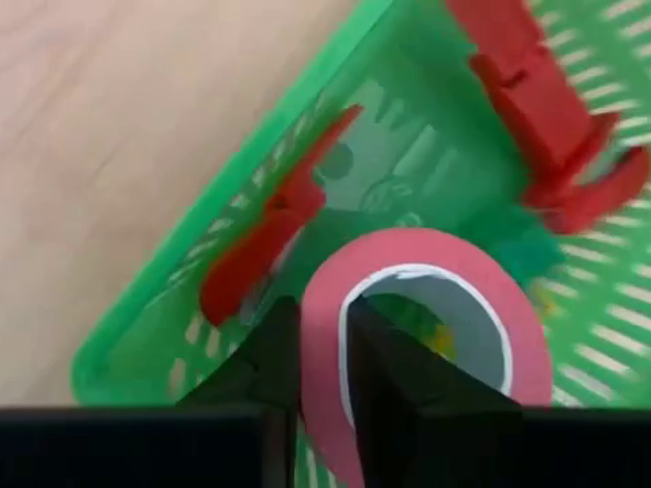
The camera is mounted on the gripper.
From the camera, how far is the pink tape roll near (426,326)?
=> About 131 millimeters.
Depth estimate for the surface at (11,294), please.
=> About 120 millimeters.
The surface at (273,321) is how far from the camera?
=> About 88 millimeters.
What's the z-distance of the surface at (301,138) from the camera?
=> About 129 millimeters.
